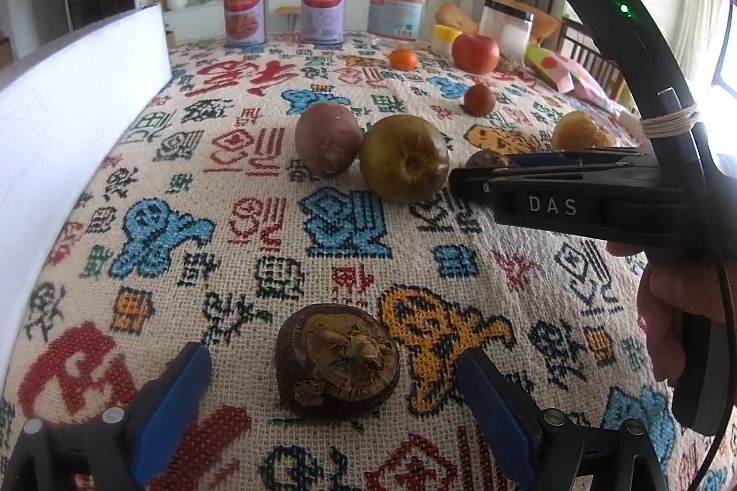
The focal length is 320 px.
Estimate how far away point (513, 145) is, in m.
0.24
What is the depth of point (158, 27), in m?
0.25
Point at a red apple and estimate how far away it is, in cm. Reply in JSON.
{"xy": [475, 55], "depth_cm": 34.4}
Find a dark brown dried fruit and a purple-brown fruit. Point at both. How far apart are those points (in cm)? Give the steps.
Dark brown dried fruit: pixel (336, 357), depth ≈ 9.5 cm
Purple-brown fruit: pixel (327, 133), depth ≈ 16.2 cm
Offset in the image plane ≈ 9.6 cm
Depth offset = 16.2 - 9.5 = 6.7 cm
Straight-line distance = √(offset in the image plane² + depth offset²) = √(9.6² + 6.7²) = 11.7 cm
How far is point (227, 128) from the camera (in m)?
0.23
